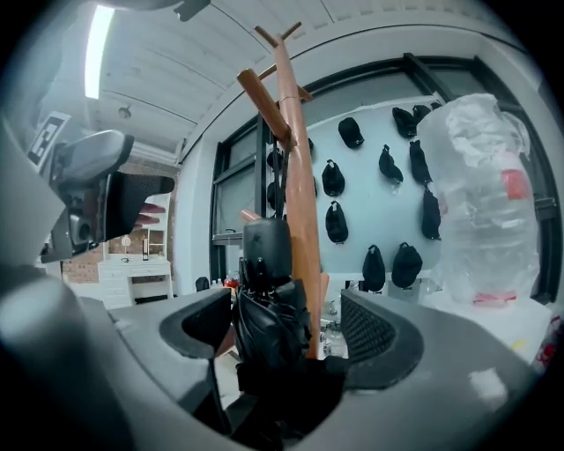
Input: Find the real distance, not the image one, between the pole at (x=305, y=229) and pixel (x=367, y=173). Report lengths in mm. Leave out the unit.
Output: 888
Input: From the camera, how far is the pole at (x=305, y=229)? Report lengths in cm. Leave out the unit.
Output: 12.5
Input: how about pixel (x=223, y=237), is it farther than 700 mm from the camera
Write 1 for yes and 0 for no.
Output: 1
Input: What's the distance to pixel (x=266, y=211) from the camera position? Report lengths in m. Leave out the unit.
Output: 1.155
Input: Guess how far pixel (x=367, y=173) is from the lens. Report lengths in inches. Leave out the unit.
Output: 29.5
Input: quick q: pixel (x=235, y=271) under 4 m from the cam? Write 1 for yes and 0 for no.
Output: 1
